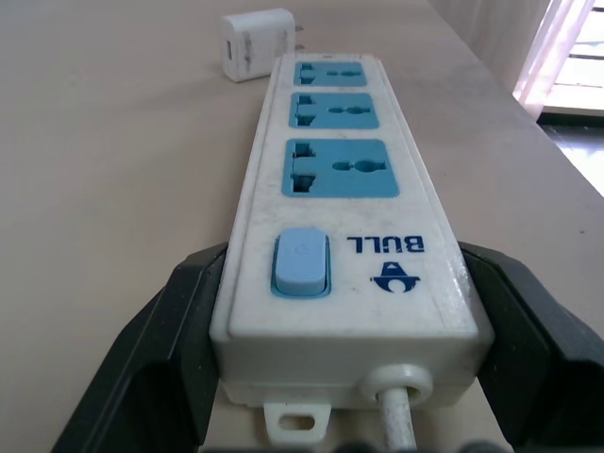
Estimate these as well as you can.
closer one (the point at x=276, y=187, the point at x=190, y=99) = the point at x=276, y=187
the point at x=253, y=294 depth from viewpoint = 3.1 in
the point at x=172, y=302 observed depth = 2.8 in
the point at x=389, y=193 distance from lens = 4.1 in
the point at x=205, y=319 camera distance = 2.9 in
the point at x=339, y=74 distance to camera = 7.1 in
the point at x=190, y=99 ↔ the point at x=172, y=302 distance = 7.1 in
